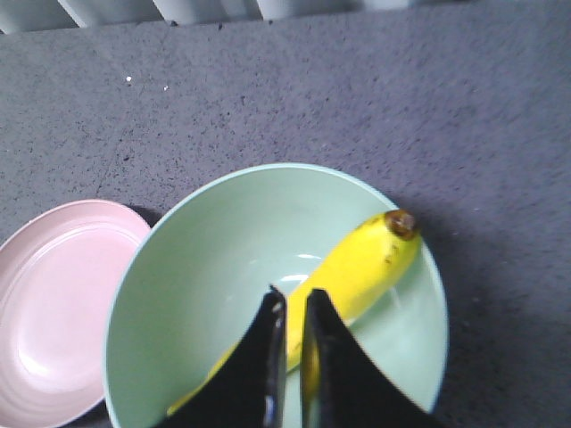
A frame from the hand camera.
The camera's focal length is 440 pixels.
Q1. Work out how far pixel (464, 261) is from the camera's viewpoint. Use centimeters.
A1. About 31.8 centimeters.

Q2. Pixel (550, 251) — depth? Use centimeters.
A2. About 30.6 centimeters.

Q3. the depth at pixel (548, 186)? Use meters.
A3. About 0.328 meters.

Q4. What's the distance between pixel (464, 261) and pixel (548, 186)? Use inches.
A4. About 3.4 inches.

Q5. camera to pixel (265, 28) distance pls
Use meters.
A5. About 0.498 meters.

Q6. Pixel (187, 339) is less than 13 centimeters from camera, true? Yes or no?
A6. No.

